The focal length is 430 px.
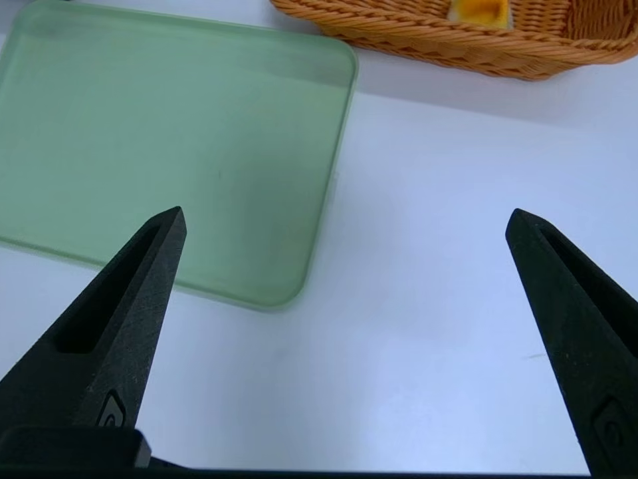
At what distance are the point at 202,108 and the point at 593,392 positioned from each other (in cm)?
41.6

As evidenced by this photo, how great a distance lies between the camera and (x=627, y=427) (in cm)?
7.4

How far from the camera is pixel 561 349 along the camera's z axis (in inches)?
3.80

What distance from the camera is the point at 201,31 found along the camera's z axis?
44.7cm

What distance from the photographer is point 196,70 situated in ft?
1.436

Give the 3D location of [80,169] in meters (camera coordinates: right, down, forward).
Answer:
(-0.241, -0.071, 0.426)

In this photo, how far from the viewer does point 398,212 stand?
1.277ft

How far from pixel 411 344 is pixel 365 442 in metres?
0.087

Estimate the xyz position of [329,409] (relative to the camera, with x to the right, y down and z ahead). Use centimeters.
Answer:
(0.8, 14.2, 35.9)

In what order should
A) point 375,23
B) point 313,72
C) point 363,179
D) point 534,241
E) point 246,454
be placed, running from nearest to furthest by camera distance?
1. point 534,241
2. point 375,23
3. point 246,454
4. point 363,179
5. point 313,72

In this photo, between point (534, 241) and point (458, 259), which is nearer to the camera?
point (534, 241)

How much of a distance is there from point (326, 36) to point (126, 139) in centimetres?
22.4

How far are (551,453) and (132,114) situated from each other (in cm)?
48.3

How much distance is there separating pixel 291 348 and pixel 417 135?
225mm

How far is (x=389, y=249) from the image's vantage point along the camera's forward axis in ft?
1.257

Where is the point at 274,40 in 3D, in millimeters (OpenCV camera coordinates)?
(-46, -202, 436)

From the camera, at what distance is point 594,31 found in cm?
36.3

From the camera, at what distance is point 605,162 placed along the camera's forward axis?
0.382 meters

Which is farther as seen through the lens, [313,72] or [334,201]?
[313,72]

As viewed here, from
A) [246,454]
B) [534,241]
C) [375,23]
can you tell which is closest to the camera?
[534,241]

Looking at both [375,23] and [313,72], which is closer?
[375,23]

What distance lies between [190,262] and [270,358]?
11.5 centimetres

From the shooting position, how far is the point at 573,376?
0.300 ft
